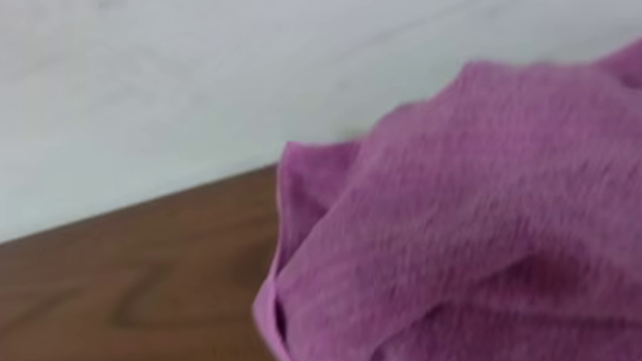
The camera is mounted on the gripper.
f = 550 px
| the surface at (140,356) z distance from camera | 33.1 cm |
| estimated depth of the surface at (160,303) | 35.2 cm |
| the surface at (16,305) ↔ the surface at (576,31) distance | 42.9 cm |
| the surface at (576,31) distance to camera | 35.1 cm |
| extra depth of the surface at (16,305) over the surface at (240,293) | 6.5 cm |
